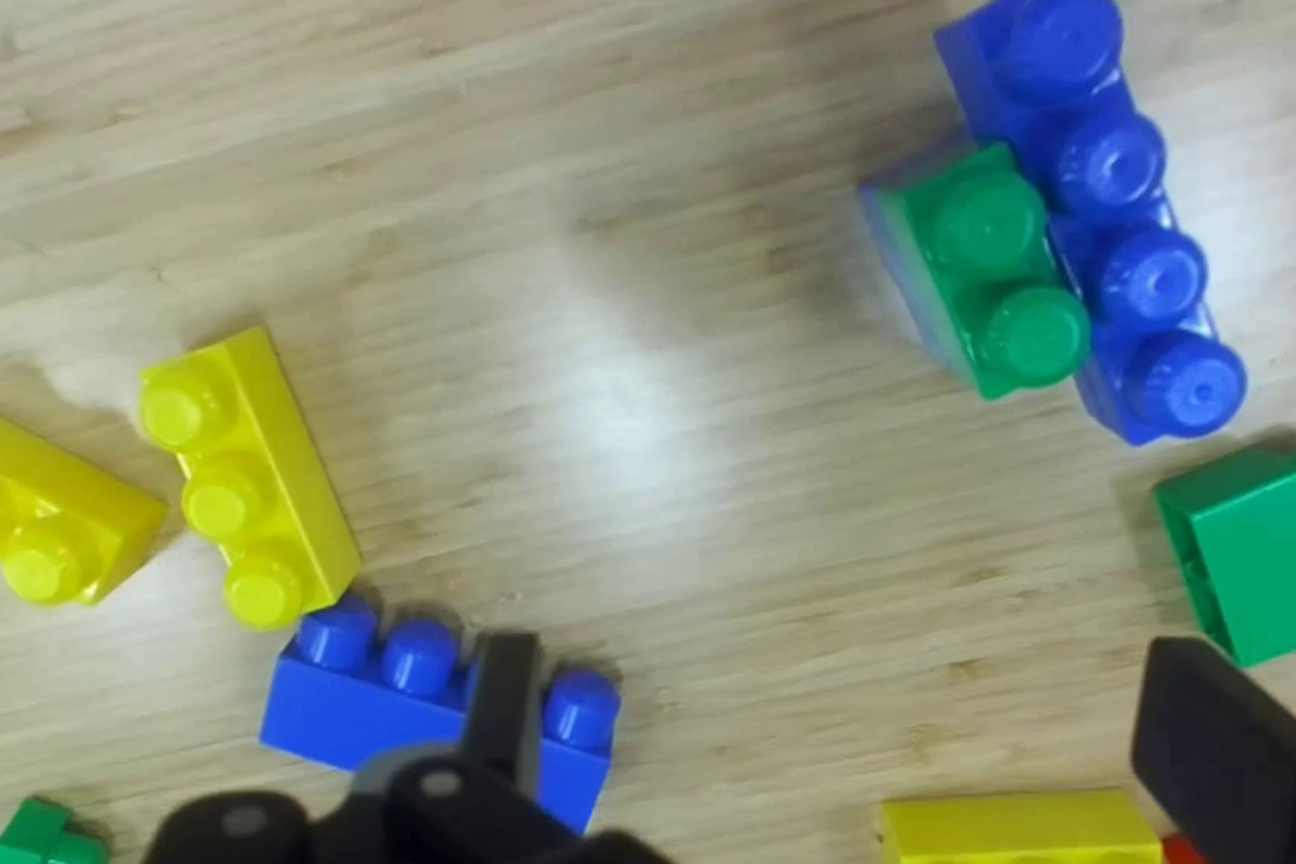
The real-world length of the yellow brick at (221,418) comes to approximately 9.1 centimeters.
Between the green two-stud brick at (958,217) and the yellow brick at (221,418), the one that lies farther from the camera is the yellow brick.
